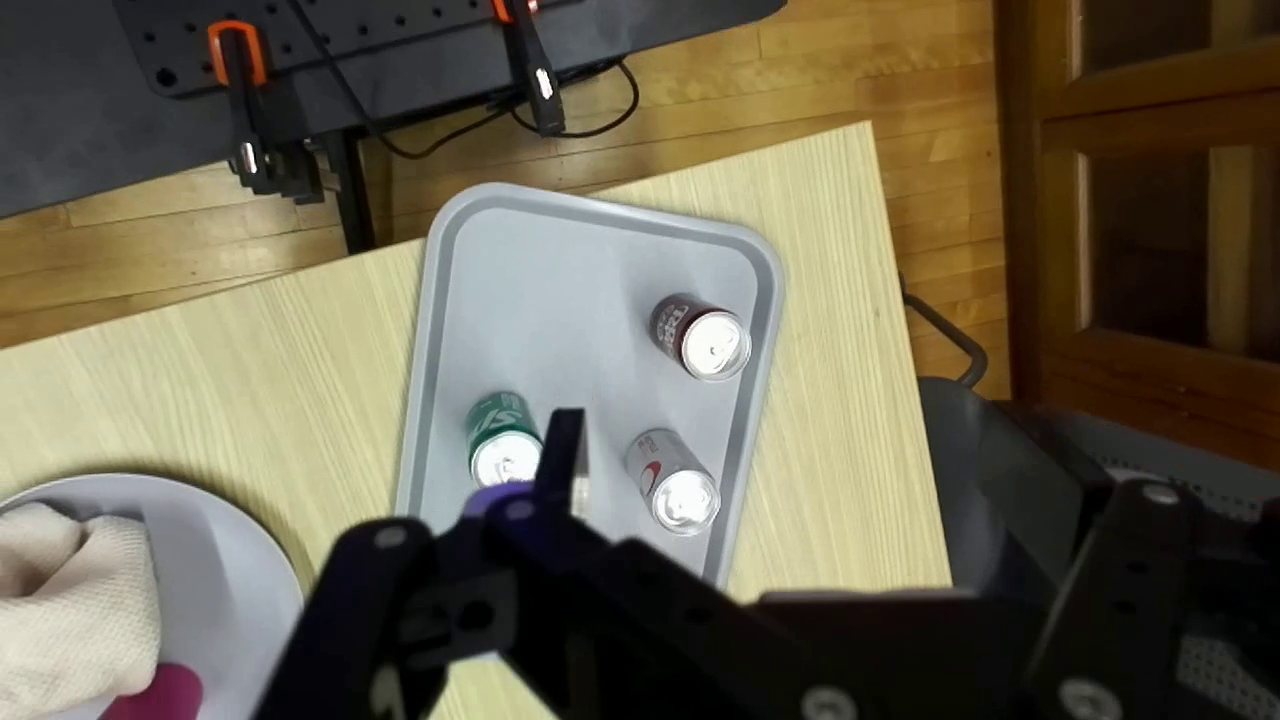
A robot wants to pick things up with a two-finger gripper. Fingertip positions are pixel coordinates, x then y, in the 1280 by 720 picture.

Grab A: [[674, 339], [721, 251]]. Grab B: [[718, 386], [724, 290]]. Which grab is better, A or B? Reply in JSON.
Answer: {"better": "B", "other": "finger_hits_object"}

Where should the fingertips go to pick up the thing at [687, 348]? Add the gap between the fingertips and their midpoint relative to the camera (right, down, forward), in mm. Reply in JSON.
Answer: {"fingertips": [[678, 380], [728, 297]], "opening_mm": 76, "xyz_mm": [44, -10, 569]}

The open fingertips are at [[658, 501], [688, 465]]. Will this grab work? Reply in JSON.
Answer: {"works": false, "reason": "too_narrow"}

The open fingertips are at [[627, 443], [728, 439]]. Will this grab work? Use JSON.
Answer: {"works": false, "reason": "slips"}

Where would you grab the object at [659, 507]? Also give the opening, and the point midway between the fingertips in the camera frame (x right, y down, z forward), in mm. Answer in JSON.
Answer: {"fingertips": [[637, 513], [713, 459]], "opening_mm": 75, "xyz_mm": [23, 109, 591]}

